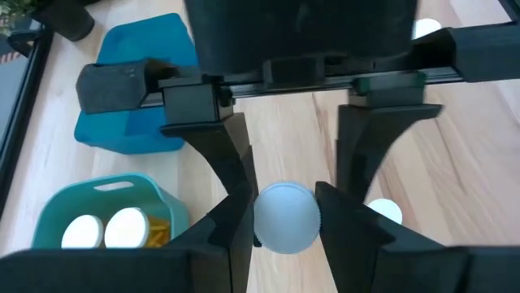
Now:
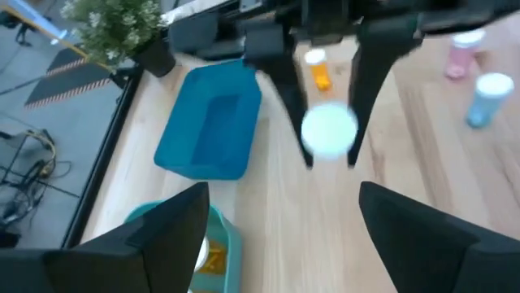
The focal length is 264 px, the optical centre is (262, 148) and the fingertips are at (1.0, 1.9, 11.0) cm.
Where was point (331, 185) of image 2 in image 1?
[276, 136]
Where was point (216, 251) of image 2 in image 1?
[161, 229]
